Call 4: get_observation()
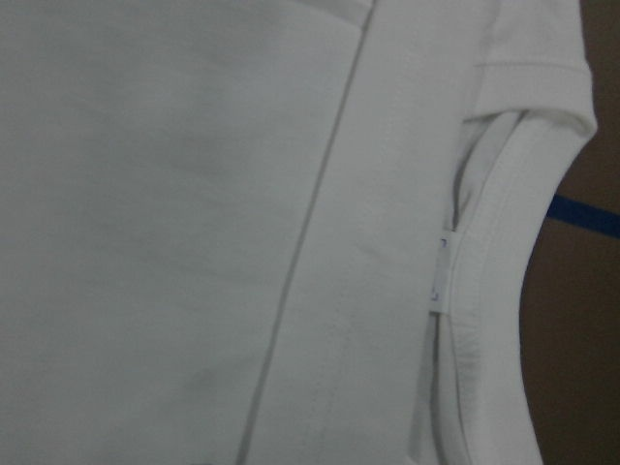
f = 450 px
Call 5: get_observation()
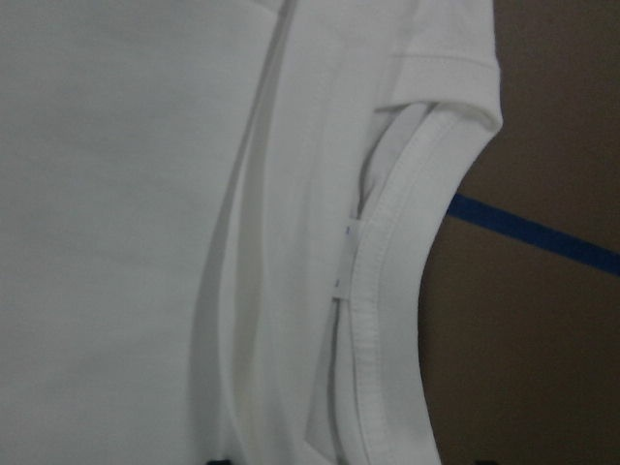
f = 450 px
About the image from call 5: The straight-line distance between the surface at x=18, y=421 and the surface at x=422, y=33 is 19.6 centimeters.
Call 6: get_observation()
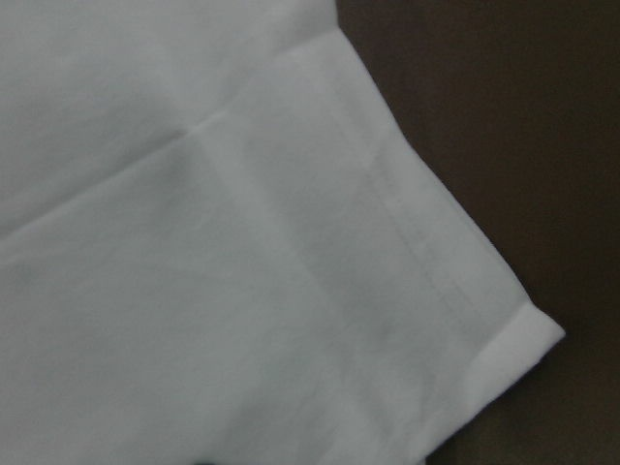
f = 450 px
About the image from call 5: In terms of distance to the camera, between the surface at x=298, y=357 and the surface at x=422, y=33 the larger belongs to the surface at x=422, y=33.
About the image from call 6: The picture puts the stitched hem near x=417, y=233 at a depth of 14.6 centimeters.
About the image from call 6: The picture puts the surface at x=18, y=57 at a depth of 13.7 centimeters.
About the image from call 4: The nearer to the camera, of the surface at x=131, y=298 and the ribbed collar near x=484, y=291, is the surface at x=131, y=298.
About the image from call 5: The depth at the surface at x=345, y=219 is 16.4 centimeters.
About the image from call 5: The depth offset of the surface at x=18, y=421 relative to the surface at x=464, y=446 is -4.1 centimeters.
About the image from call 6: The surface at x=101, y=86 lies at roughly 13.9 centimeters from the camera.
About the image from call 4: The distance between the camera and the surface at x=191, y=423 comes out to 13.8 centimeters.
